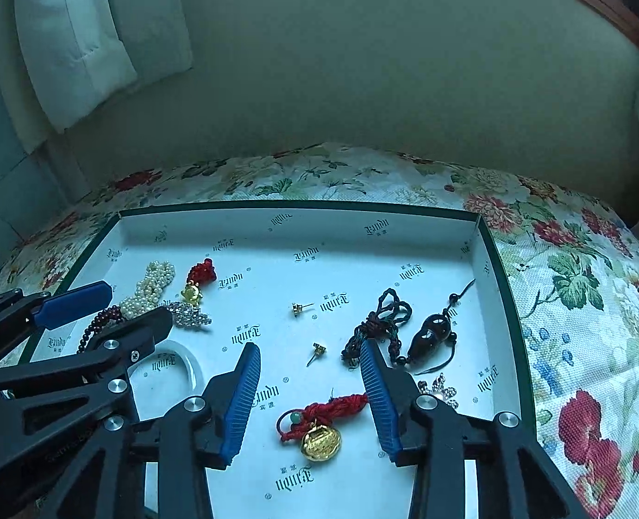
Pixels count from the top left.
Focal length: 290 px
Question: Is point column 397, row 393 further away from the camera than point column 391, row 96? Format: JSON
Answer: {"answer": false}

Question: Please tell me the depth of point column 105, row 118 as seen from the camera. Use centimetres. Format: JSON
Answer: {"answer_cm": 40.2}

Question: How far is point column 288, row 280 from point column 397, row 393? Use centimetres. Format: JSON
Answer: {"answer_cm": 12.9}

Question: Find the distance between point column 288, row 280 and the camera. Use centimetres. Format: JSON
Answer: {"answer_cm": 19.7}

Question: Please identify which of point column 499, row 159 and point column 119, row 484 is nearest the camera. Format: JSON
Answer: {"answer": "point column 119, row 484"}

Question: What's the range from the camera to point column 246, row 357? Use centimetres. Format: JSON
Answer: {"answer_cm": 10.4}

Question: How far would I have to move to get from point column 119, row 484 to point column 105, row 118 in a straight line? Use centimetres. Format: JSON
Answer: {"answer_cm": 63.3}

